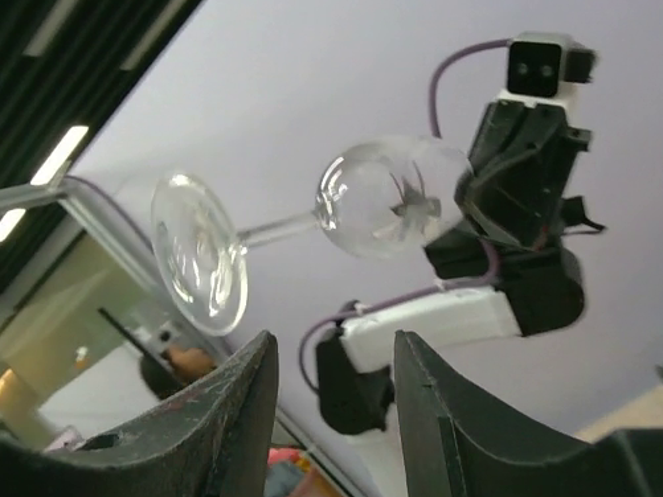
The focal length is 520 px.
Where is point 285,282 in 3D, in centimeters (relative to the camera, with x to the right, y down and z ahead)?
(-8.4, 6.2, 95.1)

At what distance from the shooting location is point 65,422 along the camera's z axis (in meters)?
3.887

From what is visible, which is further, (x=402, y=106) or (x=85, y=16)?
(x=85, y=16)

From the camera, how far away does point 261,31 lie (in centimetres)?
83.7

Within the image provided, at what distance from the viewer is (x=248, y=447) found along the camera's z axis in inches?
3.78

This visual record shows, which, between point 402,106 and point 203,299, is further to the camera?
point 402,106

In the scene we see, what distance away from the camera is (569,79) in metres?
0.371

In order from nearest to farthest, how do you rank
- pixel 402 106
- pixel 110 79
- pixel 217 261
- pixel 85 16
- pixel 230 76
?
pixel 217 261 < pixel 402 106 < pixel 230 76 < pixel 85 16 < pixel 110 79

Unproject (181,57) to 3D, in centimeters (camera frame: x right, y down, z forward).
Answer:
(-25.0, -32.0, 88.6)

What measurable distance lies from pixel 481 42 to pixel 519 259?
0.443m

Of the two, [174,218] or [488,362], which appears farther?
[488,362]

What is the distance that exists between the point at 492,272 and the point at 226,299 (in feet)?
1.037

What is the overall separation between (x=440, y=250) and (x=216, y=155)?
1.858ft

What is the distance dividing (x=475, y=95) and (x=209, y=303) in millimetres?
678

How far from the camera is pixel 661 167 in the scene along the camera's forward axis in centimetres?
74.4

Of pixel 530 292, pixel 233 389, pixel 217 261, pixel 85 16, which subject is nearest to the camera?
pixel 233 389

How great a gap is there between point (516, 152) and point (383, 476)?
17.44 inches

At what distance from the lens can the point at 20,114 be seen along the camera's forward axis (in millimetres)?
2872

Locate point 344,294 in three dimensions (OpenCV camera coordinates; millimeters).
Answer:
(24, 82, 925)

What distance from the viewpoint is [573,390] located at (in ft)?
2.883

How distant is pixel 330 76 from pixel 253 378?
2.571 feet

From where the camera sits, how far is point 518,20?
0.738 metres

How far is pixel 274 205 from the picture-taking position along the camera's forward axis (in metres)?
0.919
